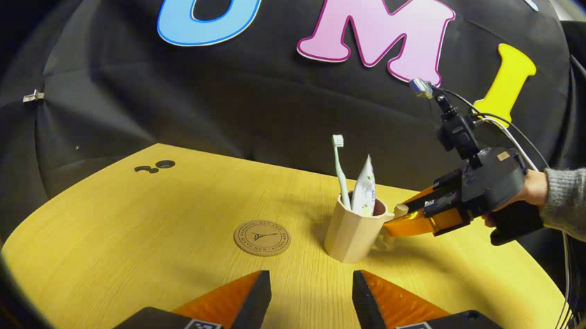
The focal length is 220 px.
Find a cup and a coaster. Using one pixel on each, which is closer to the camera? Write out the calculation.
Cup: pixel (352, 233), depth ≈ 28.4 cm
Coaster: pixel (262, 238), depth ≈ 32.8 cm
Compare the depths: 28.4 < 32.8
Closer to the camera: cup
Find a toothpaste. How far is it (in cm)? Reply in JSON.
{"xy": [364, 188], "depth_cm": 29.4}
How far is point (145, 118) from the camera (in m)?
0.496
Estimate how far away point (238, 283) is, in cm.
12.2
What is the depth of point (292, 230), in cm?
36.5
